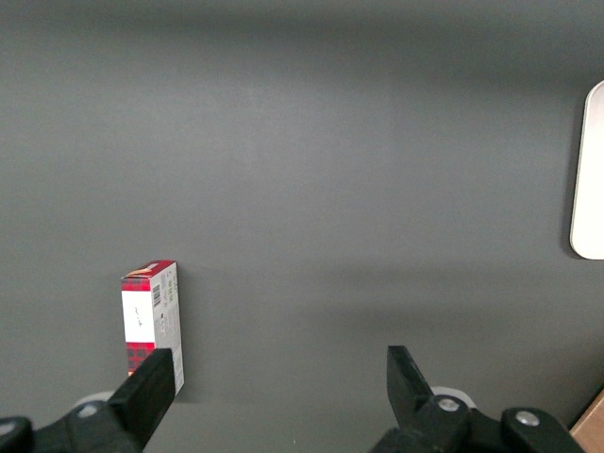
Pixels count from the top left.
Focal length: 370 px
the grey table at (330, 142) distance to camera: 54 centimeters
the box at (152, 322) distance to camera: 48 centimeters
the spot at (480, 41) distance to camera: 52 centimeters
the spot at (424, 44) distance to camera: 52 centimeters
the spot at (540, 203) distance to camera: 55 centimeters
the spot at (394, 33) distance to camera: 51 centimeters
